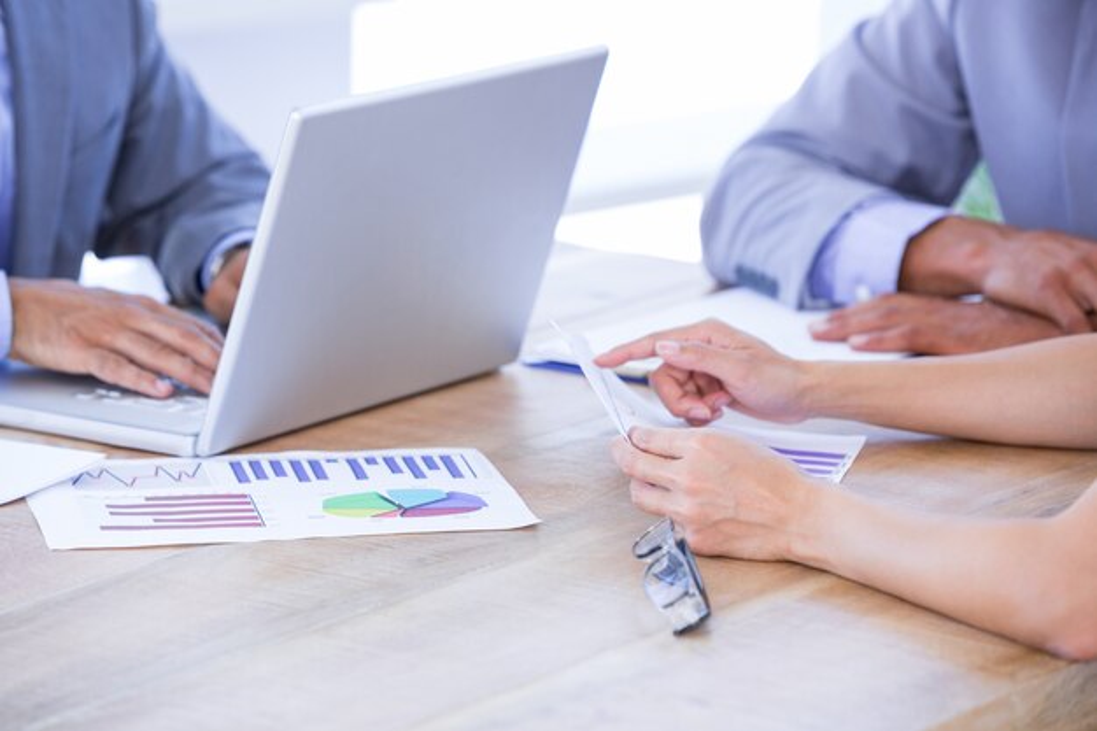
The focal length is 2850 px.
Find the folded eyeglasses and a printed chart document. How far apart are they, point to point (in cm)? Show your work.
Folded eyeglasses: pixel (672, 575), depth: about 155.0 cm
Printed chart document: pixel (277, 498), depth: about 166.9 cm
Gap across the image: about 22.9 cm
Depth gap = 166.9 - 155.0 = 11.9 cm
Distance = sqrt(gap across the image^2 + depth gap^2) = sqrt(22.9^2 + 11.9^2) = 25.8 cm
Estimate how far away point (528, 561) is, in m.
1.591
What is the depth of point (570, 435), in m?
1.810
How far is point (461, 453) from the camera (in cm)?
176.1
